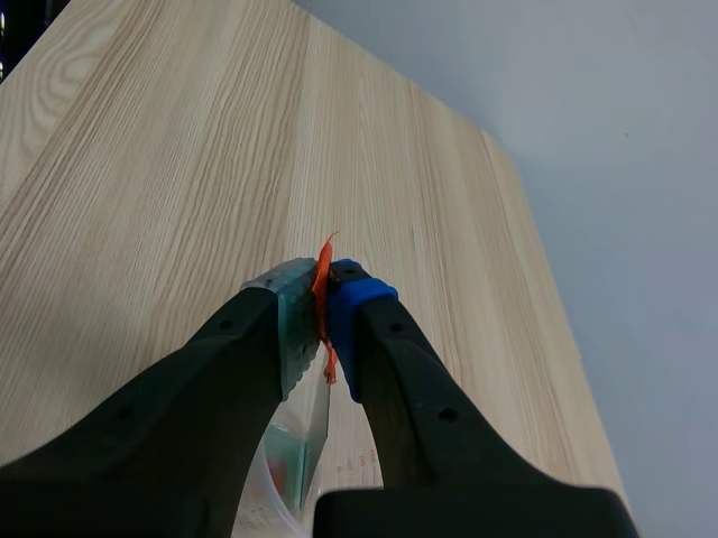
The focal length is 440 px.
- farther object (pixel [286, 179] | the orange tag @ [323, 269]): Pixel [286, 179].
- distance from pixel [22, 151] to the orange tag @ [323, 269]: 25.0 centimetres.
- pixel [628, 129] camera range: 65.5 centimetres.
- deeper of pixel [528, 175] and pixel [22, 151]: Pixel [528, 175].
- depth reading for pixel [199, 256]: 29.7 centimetres.
